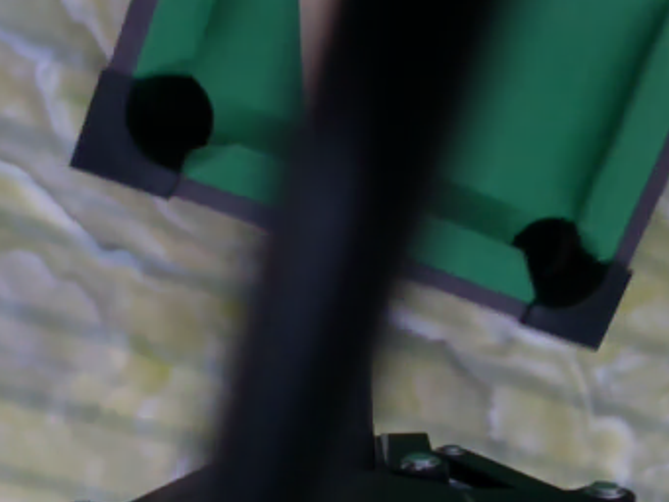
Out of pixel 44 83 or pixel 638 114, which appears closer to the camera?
pixel 638 114

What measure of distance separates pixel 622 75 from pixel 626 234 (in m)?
0.066

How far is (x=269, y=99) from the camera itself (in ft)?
1.145

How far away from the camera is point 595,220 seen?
367 millimetres

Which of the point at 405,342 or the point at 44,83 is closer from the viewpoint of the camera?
the point at 44,83

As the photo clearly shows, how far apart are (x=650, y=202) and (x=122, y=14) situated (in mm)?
239

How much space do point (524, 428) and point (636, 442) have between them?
6.4 cm

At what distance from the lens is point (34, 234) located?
1.326ft

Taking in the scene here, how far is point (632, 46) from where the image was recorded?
36.0 cm

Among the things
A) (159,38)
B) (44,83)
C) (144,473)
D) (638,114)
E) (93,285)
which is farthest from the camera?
(144,473)

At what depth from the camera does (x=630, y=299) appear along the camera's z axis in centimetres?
45.4

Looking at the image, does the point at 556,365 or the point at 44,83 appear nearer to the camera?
the point at 44,83

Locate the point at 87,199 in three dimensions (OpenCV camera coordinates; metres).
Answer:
(-0.112, -0.024, 0.403)

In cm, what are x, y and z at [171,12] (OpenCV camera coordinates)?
(-5.9, -8.7, 32.3)

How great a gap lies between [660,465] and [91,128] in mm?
349

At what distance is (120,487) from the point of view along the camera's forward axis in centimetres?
44.2

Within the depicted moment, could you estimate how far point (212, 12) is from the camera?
0.338 meters

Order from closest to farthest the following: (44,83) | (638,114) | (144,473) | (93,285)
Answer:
(638,114) < (44,83) < (93,285) < (144,473)

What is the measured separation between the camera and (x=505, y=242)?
0.377 m

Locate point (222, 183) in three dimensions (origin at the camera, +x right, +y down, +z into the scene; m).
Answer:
(-0.042, -0.026, 0.336)

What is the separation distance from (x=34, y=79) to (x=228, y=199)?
0.116m

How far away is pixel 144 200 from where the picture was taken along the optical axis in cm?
40.7

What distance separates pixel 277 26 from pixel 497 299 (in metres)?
0.143
